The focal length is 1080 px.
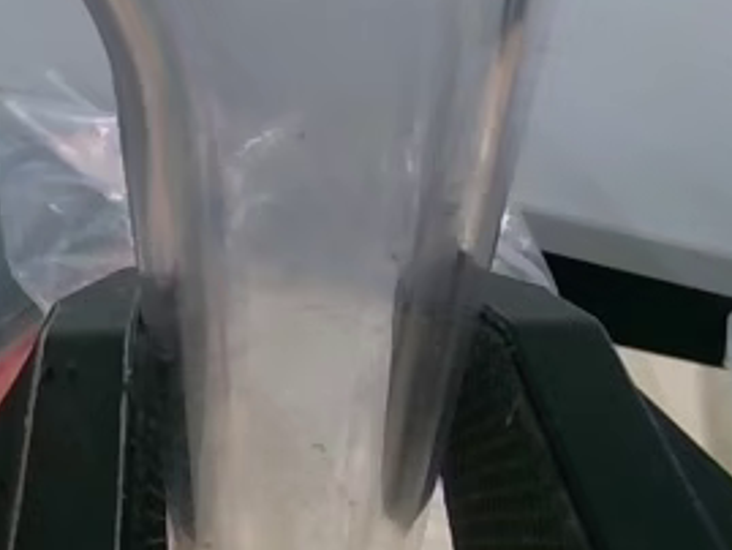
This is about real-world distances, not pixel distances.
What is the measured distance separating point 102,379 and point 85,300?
16 millimetres

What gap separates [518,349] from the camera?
0.255 feet

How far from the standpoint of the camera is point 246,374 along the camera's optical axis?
0.268ft

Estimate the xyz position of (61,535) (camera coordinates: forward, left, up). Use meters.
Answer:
(0.060, 0.017, -0.015)

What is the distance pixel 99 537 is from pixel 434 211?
3.3 cm

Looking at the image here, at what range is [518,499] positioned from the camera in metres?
0.07

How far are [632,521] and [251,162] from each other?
0.03 meters

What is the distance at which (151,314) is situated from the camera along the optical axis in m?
0.08

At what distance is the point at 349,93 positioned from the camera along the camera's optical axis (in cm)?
7.1

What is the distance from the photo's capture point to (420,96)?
0.07m

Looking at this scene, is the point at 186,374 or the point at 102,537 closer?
the point at 102,537

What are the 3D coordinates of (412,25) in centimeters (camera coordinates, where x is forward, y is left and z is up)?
(7.1, -0.3, 1.6)

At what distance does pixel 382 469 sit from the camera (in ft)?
0.30

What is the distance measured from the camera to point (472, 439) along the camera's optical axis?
0.09 m

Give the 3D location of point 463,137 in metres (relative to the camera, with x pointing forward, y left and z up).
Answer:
(0.078, -0.007, 0.010)

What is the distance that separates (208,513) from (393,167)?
35mm

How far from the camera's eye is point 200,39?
69mm
